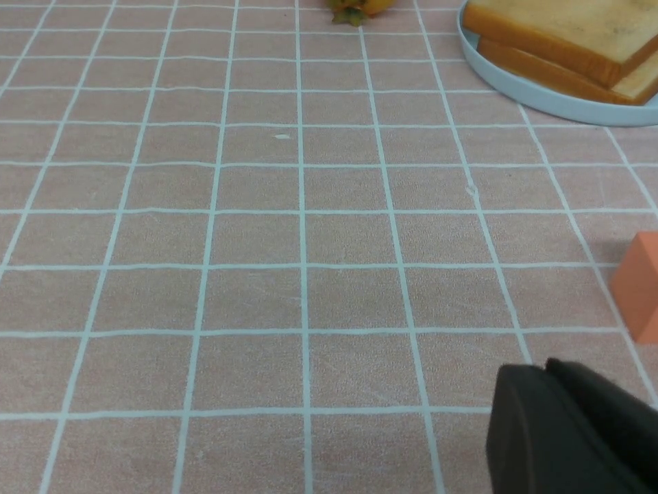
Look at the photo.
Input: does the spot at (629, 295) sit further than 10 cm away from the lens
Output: yes
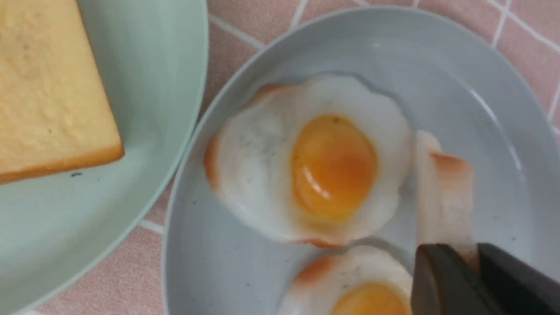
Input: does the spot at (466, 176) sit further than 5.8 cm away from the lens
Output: yes
